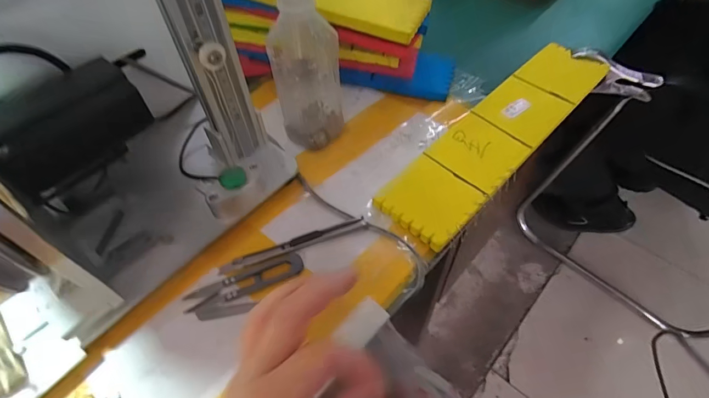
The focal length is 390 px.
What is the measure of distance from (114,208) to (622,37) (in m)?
0.690

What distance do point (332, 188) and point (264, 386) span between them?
9.43 inches

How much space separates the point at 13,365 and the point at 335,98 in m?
0.336

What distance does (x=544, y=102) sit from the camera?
0.439m

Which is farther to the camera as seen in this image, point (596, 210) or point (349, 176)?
point (596, 210)

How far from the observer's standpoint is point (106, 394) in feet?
0.937

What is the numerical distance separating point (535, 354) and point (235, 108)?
3.086ft

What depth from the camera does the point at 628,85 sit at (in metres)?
0.511

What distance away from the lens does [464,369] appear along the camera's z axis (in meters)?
0.977

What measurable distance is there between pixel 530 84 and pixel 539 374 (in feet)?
2.502

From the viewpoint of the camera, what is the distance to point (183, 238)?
349mm

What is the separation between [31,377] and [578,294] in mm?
1133

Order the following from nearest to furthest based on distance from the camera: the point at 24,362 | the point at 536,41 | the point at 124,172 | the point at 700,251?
the point at 24,362
the point at 124,172
the point at 536,41
the point at 700,251

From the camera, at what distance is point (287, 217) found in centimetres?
37.3

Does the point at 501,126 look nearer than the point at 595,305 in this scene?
Yes

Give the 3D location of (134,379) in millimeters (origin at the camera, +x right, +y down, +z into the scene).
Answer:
(-165, 135, 294)

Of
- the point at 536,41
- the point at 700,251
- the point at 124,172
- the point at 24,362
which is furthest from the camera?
the point at 700,251

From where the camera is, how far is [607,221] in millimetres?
1021

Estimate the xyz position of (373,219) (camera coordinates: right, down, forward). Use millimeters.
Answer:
(18, 19, 364)

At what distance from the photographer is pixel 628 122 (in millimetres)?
789

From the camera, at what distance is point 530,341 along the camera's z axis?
38.43 inches

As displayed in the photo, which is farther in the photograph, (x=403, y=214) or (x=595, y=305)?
(x=595, y=305)

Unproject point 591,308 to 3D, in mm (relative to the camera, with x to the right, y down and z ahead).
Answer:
(620, 287, 1024)
